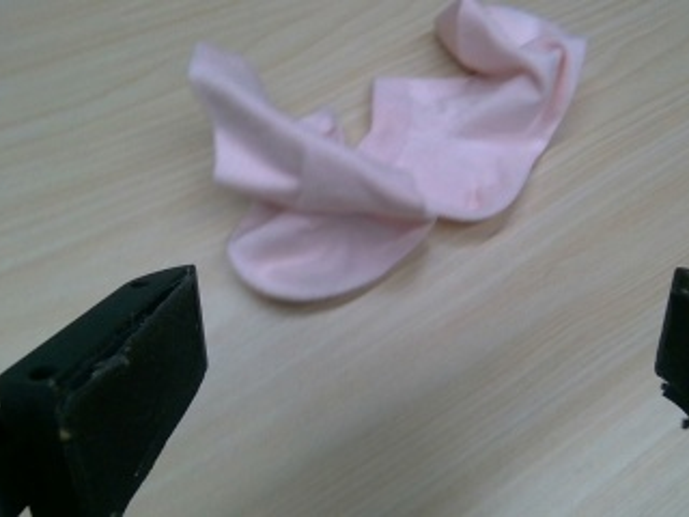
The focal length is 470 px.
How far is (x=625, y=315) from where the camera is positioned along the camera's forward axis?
179mm

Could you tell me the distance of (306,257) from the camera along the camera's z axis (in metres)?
0.19

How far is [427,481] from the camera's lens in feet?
0.51

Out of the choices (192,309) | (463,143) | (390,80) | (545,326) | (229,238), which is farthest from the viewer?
(390,80)

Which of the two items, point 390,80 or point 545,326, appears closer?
point 545,326

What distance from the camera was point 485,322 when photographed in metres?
0.18

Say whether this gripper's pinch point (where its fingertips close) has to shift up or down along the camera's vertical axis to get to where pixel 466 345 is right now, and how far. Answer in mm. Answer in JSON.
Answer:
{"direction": "down", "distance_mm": 26}

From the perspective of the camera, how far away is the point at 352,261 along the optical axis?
0.633 ft

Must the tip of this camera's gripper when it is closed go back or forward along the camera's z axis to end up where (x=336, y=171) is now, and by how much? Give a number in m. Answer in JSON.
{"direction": "forward", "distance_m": 0.054}

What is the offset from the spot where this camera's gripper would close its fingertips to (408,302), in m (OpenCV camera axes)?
(0.005, 0.010, 0.073)

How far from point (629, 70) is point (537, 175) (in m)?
0.10

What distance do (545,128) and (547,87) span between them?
0.065 ft

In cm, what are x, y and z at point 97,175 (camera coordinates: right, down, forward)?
(-10.9, -3.7, 21.9)

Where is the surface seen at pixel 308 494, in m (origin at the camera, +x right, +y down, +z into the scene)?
(-0.011, 0.078, 0.155)

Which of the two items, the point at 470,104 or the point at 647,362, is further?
the point at 470,104

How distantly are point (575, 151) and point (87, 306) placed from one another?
0.737 feet

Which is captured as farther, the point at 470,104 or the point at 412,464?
the point at 470,104

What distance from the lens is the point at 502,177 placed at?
8.32 inches

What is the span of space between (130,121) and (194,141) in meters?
0.03

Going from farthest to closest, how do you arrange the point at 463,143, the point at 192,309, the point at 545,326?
1. the point at 463,143
2. the point at 545,326
3. the point at 192,309

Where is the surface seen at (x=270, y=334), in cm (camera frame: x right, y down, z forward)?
(-2.8, 2.9, 18.1)

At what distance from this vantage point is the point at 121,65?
251mm

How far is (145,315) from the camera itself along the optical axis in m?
0.08

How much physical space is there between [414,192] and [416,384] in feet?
0.23

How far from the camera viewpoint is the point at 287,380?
0.17 meters

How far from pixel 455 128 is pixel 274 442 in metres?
0.16

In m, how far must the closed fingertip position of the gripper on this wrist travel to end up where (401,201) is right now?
0.06
